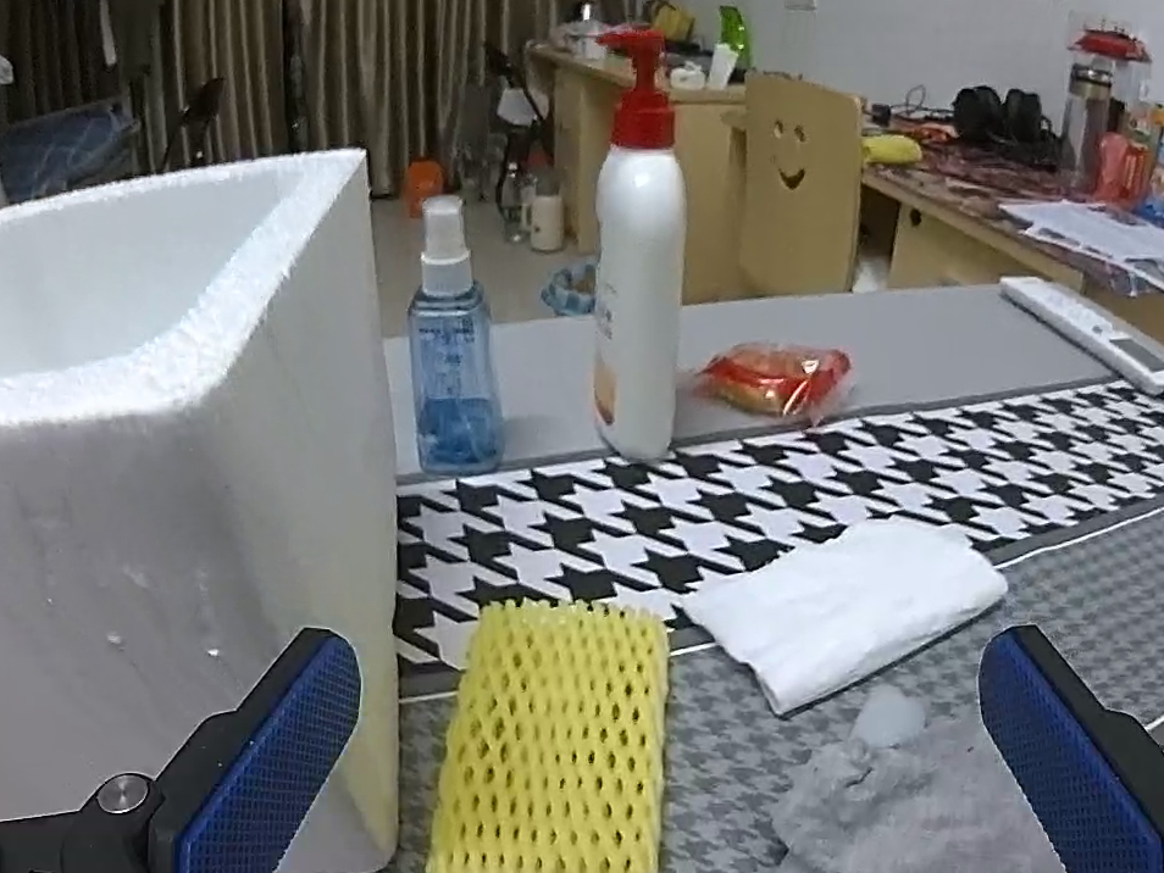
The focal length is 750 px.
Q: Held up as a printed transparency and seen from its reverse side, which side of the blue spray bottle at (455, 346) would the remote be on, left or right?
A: left
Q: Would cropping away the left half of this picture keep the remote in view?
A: yes
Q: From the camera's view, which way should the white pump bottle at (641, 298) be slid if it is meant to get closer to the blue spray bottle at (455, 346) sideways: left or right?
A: left
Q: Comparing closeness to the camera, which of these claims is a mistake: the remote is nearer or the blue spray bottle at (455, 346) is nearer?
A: the remote is nearer
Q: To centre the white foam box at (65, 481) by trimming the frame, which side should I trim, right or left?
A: right
